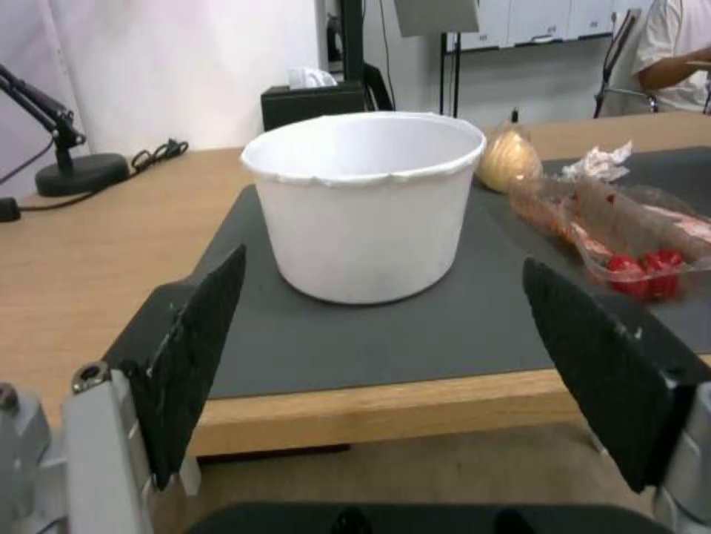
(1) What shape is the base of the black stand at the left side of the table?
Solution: Round, like a disc
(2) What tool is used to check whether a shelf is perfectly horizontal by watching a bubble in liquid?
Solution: A spirit level
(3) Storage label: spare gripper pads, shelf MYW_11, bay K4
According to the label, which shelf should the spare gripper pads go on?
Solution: The spare gripper pads should go on shelf MYW_11.
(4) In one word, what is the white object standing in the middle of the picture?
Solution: Bowl
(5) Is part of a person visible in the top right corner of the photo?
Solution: Yes, partly visible
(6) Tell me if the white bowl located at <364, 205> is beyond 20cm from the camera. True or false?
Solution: true
